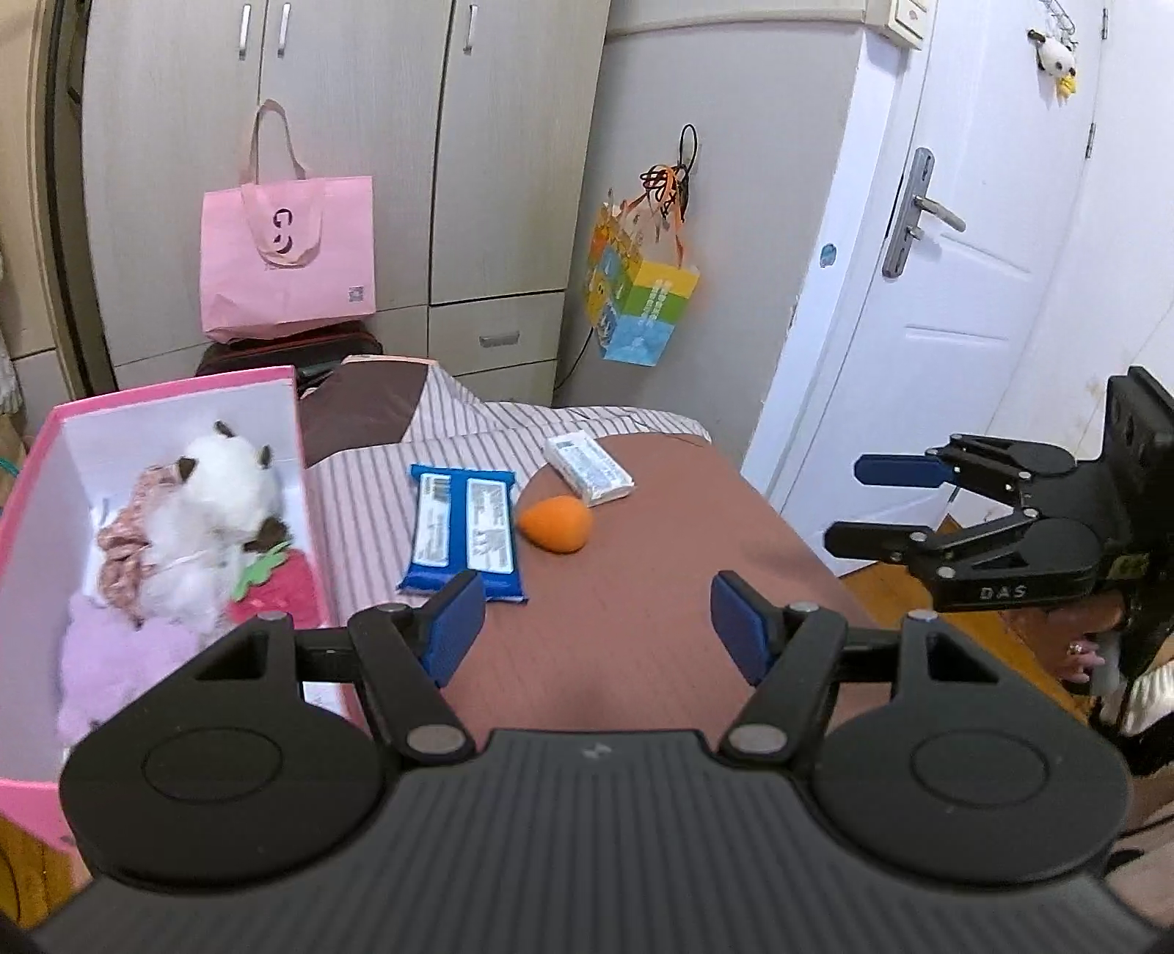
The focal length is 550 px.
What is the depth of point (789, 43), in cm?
59.7
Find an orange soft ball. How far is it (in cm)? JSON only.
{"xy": [556, 525], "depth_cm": 38.8}
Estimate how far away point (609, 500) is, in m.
0.456
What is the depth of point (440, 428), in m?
0.574
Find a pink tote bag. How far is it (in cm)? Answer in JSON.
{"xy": [287, 253], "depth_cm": 77.2}
